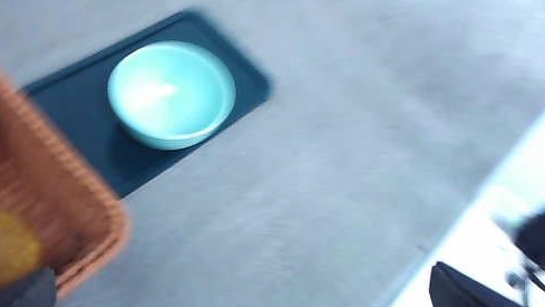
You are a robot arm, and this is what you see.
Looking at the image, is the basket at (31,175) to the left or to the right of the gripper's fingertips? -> left
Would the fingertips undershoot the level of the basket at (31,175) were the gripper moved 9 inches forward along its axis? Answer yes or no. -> yes
